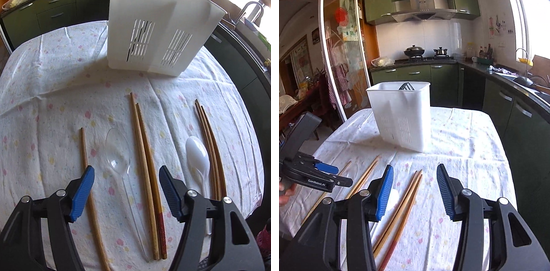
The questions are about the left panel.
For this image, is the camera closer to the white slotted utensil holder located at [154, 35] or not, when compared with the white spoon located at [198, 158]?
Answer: Yes
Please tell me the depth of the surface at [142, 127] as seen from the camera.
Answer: Roughly 6.4 inches
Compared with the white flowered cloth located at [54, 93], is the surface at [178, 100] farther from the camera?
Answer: Yes
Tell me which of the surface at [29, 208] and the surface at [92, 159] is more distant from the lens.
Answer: The surface at [92, 159]
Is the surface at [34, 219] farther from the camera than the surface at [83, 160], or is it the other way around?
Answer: The surface at [83, 160]
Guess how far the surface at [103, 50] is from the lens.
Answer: Roughly 7.9 inches
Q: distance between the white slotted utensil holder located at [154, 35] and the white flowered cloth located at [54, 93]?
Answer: Roughly 6.3 inches
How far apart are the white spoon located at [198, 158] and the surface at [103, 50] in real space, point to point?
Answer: Roughly 9.8 inches
